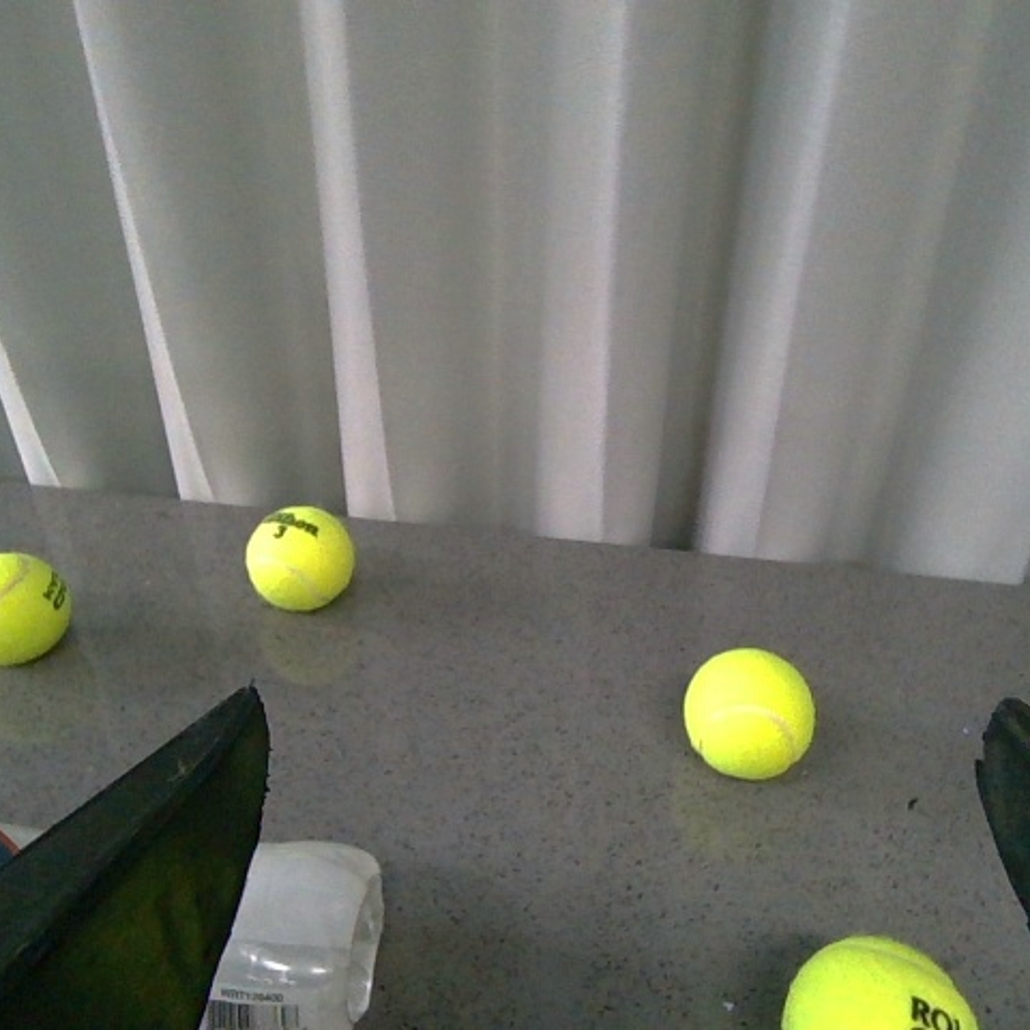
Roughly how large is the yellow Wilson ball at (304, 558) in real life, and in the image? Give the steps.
Real size: about 6.9 cm
Edges: (245, 558), (352, 558)
Size in the image = 352 - 245 = 107 px
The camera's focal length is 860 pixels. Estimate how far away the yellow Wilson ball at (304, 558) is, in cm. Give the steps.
Distance = focal length * real size / size in the image = 860 * 6.9 / 107 = 55.5 cm
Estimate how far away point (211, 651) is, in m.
0.548
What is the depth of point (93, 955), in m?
0.068
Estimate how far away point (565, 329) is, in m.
0.596
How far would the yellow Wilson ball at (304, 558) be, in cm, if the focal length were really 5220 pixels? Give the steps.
Distance = focal length * real size / size in the image = 5220 * 6.9 / 107 = 336.6 cm
